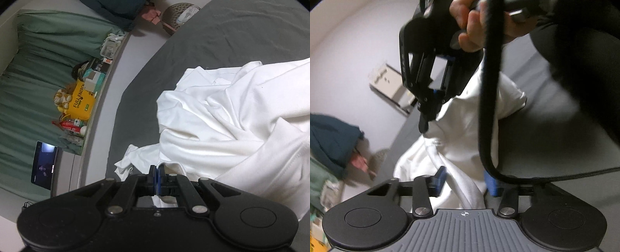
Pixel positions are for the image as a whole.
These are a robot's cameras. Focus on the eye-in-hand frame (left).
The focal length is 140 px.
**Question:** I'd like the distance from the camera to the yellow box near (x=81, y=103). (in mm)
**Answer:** 1110 mm.

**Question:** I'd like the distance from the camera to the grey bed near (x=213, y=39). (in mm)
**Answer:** 286 mm.

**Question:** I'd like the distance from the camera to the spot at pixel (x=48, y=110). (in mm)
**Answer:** 1120 mm.

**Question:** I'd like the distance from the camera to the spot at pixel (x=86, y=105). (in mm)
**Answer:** 1132 mm.

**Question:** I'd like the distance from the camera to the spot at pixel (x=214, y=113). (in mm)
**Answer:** 173 mm.

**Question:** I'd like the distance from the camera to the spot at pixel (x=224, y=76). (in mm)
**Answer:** 226 mm.

